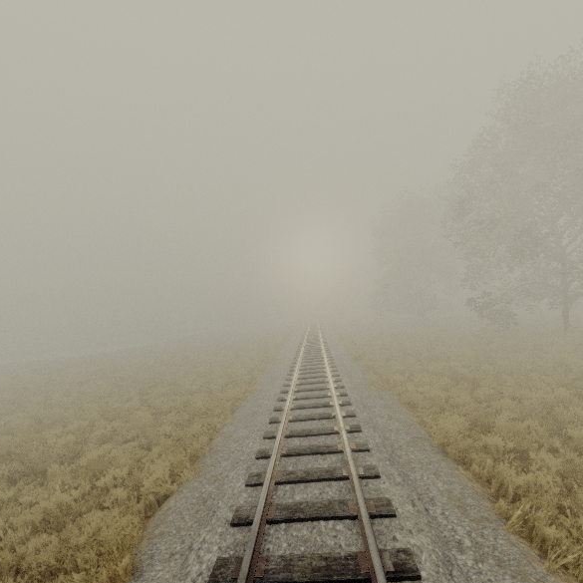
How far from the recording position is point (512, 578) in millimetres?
3687

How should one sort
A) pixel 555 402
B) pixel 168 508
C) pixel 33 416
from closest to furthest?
1. pixel 168 508
2. pixel 555 402
3. pixel 33 416

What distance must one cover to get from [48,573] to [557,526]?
26.0ft

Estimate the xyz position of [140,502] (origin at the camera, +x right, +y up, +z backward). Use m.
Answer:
(-3.12, -4.36, -6.46)

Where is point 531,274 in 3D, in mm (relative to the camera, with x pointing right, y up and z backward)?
(20218, 1346, -27135)

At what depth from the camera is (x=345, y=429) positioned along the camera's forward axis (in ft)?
26.3

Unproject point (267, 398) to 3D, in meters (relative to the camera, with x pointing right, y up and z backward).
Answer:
(-0.94, -4.19, -12.35)

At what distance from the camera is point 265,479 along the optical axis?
18.5 feet

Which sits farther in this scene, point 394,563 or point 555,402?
point 555,402

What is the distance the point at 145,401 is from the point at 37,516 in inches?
331

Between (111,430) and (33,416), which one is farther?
(33,416)

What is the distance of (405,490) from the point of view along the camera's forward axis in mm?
5375

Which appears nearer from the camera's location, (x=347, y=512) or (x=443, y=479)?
(x=347, y=512)

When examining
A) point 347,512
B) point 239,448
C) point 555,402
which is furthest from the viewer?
point 555,402

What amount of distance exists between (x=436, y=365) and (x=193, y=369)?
16053 millimetres

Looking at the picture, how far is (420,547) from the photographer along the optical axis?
406cm

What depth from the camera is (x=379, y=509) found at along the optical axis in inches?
189

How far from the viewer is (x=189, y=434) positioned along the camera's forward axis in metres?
9.48

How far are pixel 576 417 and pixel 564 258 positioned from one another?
20.0 metres

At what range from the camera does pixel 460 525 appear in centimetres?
460

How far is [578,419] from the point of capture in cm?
831
